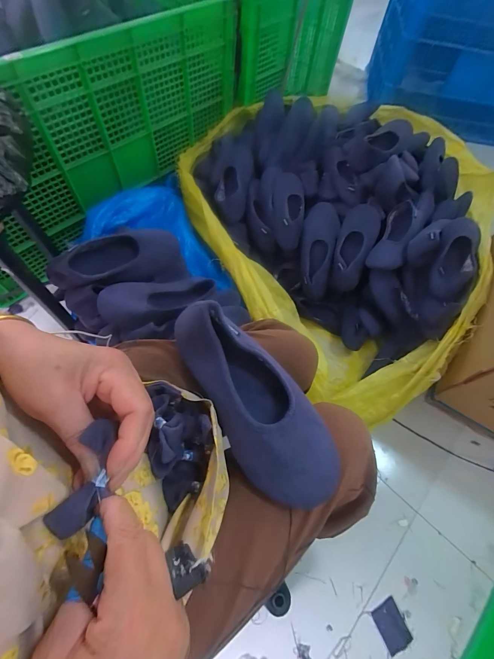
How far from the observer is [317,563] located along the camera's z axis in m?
0.695

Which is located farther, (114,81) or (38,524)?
(114,81)

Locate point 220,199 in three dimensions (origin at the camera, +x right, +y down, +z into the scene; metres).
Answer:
(-0.084, -0.411, 0.950)

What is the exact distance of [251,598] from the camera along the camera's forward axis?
0.290m

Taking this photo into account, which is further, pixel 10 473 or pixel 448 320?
pixel 448 320

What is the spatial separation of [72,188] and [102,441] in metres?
0.885

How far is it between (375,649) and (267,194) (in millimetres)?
1167

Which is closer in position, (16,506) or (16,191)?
(16,506)

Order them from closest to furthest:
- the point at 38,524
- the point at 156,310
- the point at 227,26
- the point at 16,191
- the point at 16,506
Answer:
the point at 16,506
the point at 38,524
the point at 16,191
the point at 156,310
the point at 227,26

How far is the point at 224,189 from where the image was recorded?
0.960m

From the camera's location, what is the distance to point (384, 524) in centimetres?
73.6

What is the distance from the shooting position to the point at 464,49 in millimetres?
1241

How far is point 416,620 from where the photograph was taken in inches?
25.77

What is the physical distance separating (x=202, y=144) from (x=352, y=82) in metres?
1.552

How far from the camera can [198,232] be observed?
0.891m

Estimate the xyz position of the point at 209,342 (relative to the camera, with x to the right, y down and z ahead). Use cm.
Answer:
(-4.2, 1.4, 33.8)

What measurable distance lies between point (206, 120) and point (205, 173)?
6.42 inches

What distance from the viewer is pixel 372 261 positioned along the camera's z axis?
2.780 feet

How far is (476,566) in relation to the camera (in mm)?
710

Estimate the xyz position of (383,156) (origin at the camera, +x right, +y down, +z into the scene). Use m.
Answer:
(0.416, -0.528, 0.916)

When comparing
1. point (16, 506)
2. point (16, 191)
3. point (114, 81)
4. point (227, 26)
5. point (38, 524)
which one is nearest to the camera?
point (16, 506)

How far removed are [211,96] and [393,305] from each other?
90.1 centimetres

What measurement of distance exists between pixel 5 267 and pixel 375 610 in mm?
998
